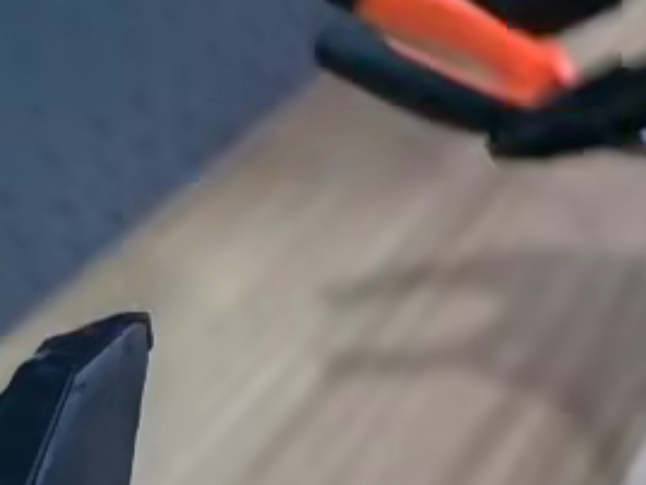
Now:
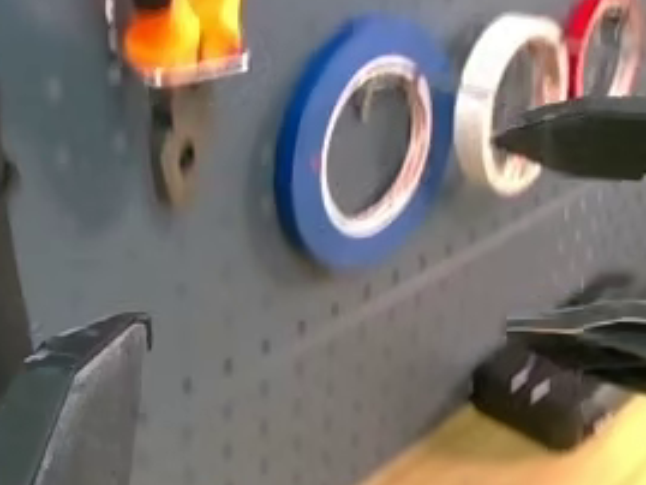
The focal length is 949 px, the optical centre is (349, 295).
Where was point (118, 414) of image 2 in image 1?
on the gripper
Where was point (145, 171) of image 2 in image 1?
out of view
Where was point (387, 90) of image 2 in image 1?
out of view
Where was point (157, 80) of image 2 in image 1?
out of view
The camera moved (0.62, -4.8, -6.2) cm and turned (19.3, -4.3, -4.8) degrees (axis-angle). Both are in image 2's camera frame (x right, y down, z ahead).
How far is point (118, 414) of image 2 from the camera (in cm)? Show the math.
Match in image 1: it moves with the camera, so can't triangulate
Estimated depth ≈ 11.4 cm
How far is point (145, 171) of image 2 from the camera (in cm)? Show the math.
Match in image 1: out of view, so can't triangulate
Estimated depth ≈ 35.4 cm
